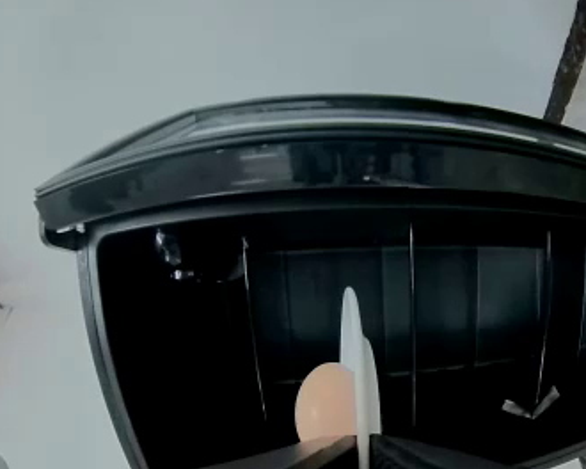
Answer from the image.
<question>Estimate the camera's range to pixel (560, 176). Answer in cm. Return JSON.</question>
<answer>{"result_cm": 16.4}</answer>
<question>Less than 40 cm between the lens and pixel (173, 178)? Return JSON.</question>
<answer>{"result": true}</answer>
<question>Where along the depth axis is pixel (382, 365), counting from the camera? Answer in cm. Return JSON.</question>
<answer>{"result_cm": 51.2}</answer>
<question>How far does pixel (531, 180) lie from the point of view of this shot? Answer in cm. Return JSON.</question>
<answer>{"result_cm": 16.9}</answer>
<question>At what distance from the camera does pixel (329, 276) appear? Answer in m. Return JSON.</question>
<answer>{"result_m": 0.552}</answer>
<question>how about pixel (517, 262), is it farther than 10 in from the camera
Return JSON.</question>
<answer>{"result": true}</answer>
